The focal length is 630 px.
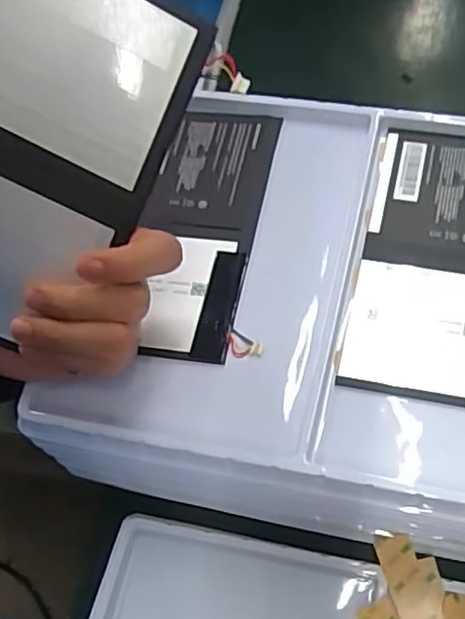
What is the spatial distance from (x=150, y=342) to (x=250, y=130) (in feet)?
0.52

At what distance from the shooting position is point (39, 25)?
29.5cm

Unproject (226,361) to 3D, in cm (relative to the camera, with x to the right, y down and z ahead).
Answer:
(-0.3, 2.9, 34.6)

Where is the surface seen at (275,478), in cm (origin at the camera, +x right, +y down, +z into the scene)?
(2.2, 8.6, 31.1)

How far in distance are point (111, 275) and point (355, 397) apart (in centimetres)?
13.9

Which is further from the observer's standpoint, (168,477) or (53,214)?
(168,477)

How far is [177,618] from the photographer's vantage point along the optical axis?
1.223ft

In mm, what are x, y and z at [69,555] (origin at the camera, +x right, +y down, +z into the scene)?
(-276, 419, 1044)

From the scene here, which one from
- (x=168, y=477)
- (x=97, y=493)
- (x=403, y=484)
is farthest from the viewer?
(x=97, y=493)

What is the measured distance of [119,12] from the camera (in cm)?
29.3

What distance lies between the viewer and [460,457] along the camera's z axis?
0.989 feet

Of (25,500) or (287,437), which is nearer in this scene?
(287,437)

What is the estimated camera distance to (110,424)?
337mm

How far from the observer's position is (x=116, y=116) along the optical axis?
0.30m

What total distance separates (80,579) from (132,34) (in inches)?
38.05

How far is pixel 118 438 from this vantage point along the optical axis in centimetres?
33.1

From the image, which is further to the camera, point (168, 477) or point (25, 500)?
point (25, 500)

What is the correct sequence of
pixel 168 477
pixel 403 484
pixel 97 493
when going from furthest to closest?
pixel 97 493, pixel 168 477, pixel 403 484

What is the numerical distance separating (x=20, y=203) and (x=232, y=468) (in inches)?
6.39

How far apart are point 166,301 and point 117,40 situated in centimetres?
13.4

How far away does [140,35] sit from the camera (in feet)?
0.97

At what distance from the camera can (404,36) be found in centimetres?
60.3

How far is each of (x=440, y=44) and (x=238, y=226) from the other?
350mm
